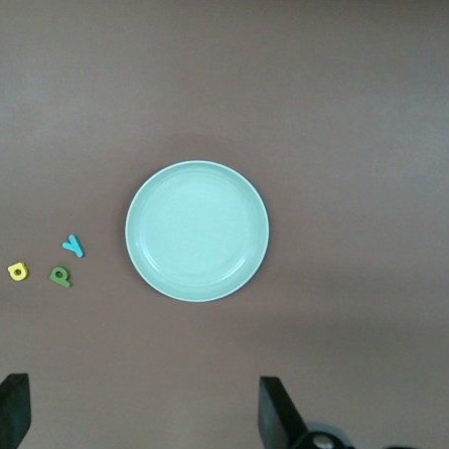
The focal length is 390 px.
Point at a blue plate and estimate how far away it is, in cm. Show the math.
Location: (196, 231)
Edges: (133, 199), (260, 262)
Span in the image = √((260 − 133)² + (262 − 199)²) = 142 px
Real span ≈ 19.8 cm
Distance = focal length × real span / span in the image = 390 × 19.8 / 142 = 54.4 cm
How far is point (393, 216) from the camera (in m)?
0.55
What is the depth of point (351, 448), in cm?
10.4
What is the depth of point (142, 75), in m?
0.53
